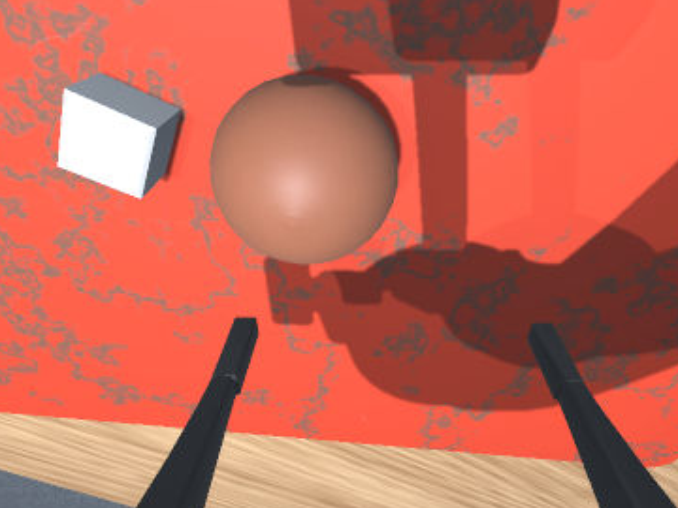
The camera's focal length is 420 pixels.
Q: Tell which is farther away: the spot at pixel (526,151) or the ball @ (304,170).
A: the spot at pixel (526,151)
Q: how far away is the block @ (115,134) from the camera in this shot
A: 5.3 inches
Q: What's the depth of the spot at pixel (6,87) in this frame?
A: 6.0 inches
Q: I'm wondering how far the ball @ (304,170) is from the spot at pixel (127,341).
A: 6.8 inches
